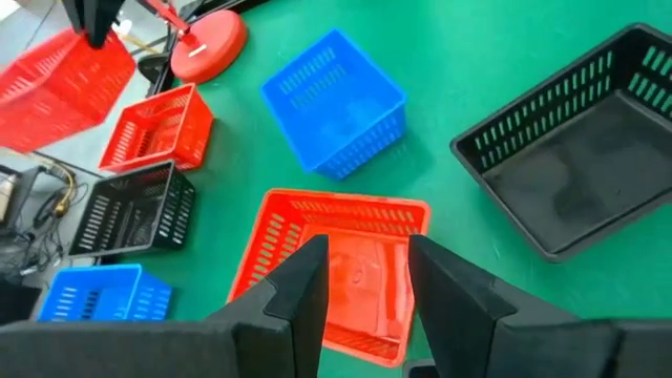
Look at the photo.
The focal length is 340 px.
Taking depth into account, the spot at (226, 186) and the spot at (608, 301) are 15.4 inches apart.
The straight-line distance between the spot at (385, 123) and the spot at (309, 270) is 9.8 inches.
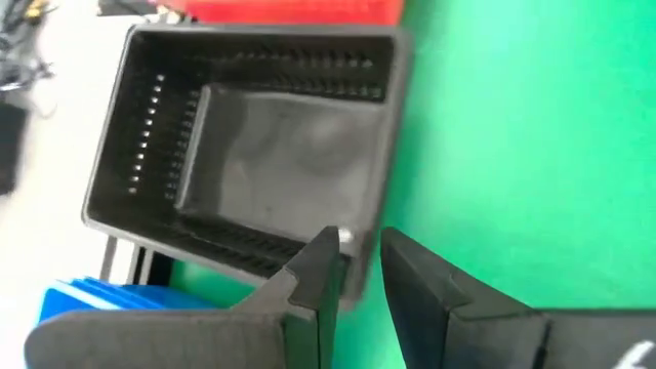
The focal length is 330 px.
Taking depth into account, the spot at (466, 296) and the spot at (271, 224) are 6.1 inches apart.
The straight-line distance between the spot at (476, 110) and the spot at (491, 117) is 0.3 inches.
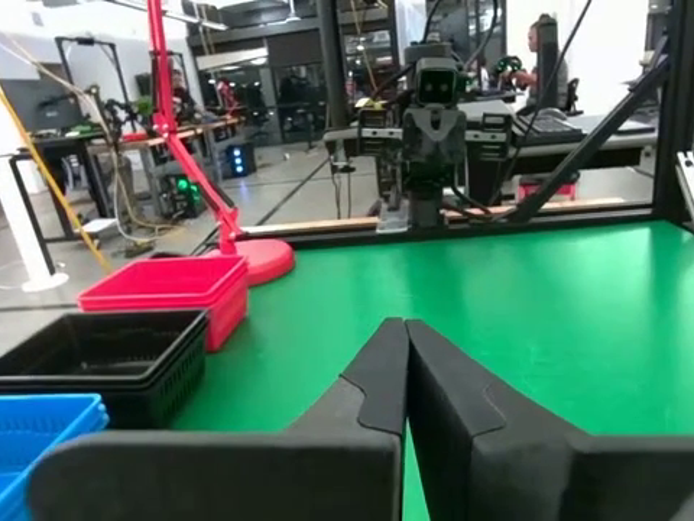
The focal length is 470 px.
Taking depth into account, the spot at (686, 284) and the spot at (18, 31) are 216.9 inches apart.
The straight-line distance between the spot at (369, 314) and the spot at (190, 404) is 8.2 inches.
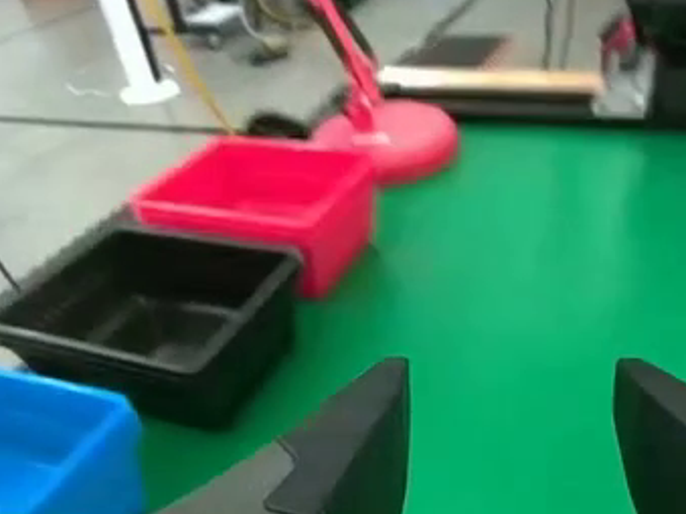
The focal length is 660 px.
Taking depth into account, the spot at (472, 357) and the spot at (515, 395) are 1.7 inches apart.
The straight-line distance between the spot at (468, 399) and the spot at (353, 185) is 7.3 inches.
